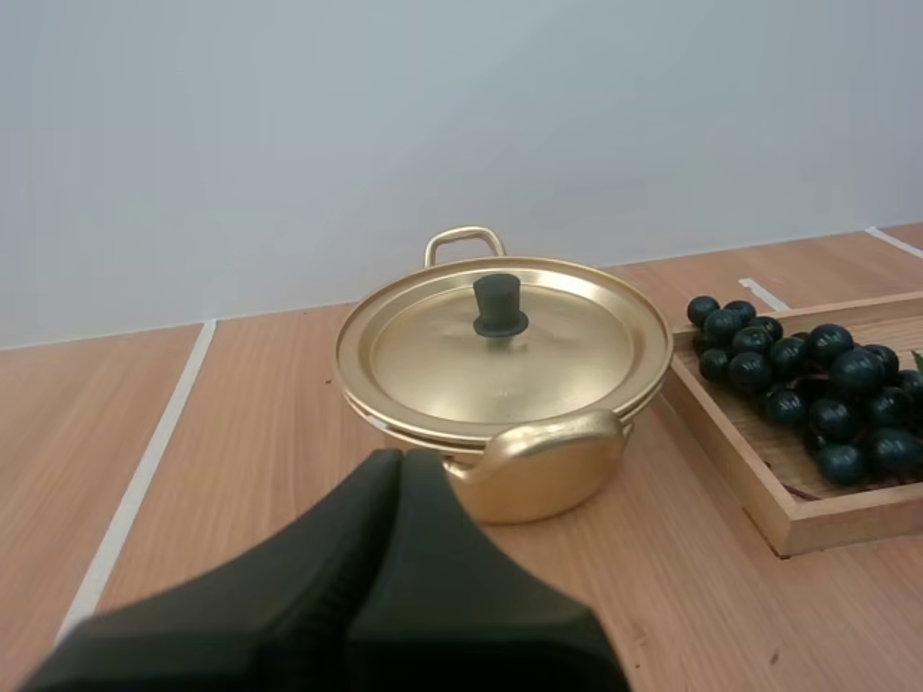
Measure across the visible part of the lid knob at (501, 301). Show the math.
True span ≈ 3.0 cm
Edges: (501, 274), (501, 336)
Span in the image = 336 - 274 = 62 px
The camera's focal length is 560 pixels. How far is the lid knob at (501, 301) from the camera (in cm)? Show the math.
Distance from the camera = focal length * true span / span in the image = 560 * 3.0 / 62 = 27.1 cm
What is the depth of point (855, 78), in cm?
45.3
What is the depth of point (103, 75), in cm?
37.1
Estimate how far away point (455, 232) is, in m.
0.362
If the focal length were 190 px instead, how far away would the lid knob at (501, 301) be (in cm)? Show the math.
Distance from the camera = focal length * true span / span in the image = 190 * 3.0 / 62 = 9.2 cm
